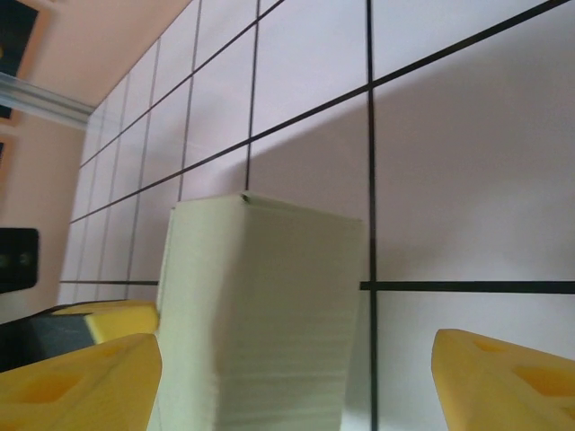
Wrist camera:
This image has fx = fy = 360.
Input: Along the viewing direction, how far away is the spot at (252, 157)? Roughly is fine.
Output: 25 centimetres.
Input: Is the camera closer to the spot at (57, 392) than to the spot at (288, 74)? Yes or no?
Output: Yes.
Input: Which is the more faraway one, the spot at (558, 23) or the spot at (38, 379)?
Output: The spot at (558, 23).
Input: Tell me the distance between the camera and the spot at (349, 414). Roughly is fine.
Output: 16 centimetres.
Input: Quick check: how far is the spot at (558, 23) from the spot at (379, 377)? Roughly is fine.
Output: 15 centimetres.
Input: Estimate how far from the lens the spot at (379, 377) is. Roughly is fine.
Output: 15 centimetres.
Input: how far is it the spot at (288, 74) to the spot at (57, 392)
Roughly is fine.
Output: 21 centimetres.
